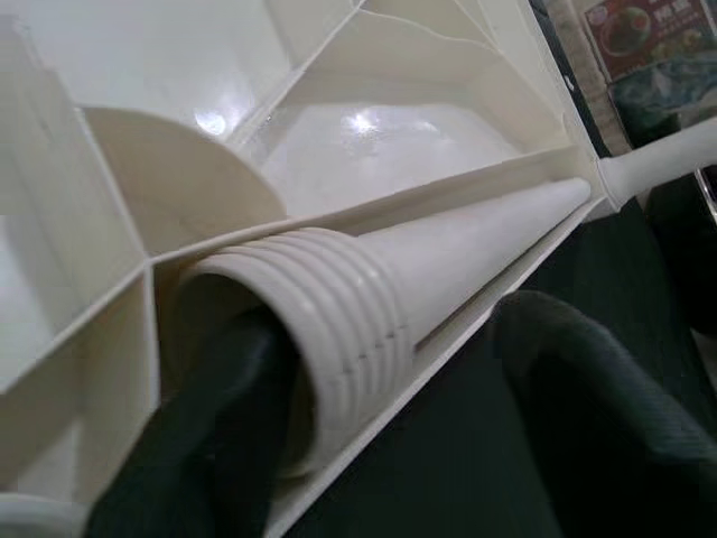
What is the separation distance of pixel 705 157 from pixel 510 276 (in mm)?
285

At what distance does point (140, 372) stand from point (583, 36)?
106.5 centimetres

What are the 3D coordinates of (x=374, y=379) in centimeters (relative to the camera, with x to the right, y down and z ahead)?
(0.3, 2.1, 8.5)

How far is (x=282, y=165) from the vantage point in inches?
6.24

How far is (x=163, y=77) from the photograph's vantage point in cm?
14.1

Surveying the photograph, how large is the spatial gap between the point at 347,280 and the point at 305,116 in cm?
11.2

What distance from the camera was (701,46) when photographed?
2.737 feet

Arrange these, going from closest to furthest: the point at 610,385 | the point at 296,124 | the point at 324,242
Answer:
the point at 610,385
the point at 324,242
the point at 296,124

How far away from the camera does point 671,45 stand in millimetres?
851

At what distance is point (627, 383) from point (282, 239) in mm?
62

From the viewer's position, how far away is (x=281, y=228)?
9.9 centimetres

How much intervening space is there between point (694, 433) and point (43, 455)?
10.8cm

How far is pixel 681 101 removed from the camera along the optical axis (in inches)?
33.79

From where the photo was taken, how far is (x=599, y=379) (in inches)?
2.56

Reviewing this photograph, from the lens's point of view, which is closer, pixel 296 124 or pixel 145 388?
pixel 145 388

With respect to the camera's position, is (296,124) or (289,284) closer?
(289,284)

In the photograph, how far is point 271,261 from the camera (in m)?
0.08

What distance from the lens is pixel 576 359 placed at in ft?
0.22

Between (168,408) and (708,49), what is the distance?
43.43 inches

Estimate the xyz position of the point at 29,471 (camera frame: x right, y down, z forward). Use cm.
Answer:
(-6.1, 3.8, 8.4)

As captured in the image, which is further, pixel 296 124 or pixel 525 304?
pixel 296 124

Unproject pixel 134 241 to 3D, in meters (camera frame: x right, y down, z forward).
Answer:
(-0.039, -0.004, 0.081)

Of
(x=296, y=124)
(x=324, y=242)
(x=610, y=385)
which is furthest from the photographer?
(x=296, y=124)
